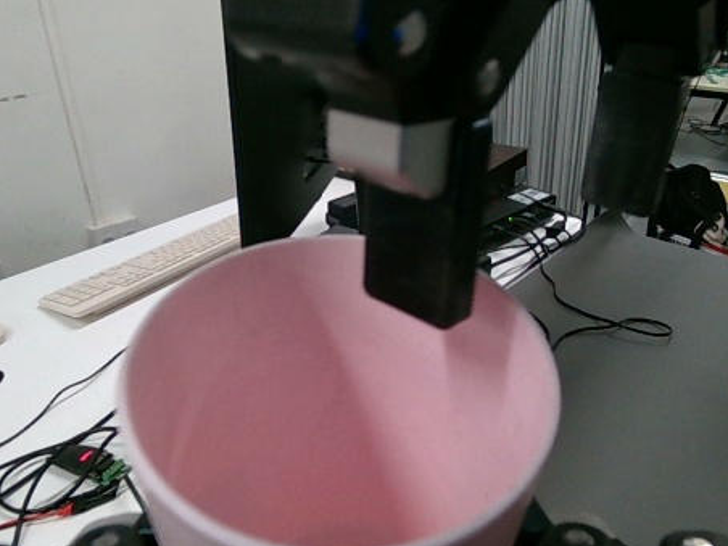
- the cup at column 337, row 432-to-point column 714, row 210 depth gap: 2.198 meters
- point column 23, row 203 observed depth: 2.126 meters
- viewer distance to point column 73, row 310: 0.969 meters
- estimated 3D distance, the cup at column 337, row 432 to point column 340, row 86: 0.094 meters
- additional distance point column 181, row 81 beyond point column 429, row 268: 2.276 meters
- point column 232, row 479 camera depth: 0.147 meters
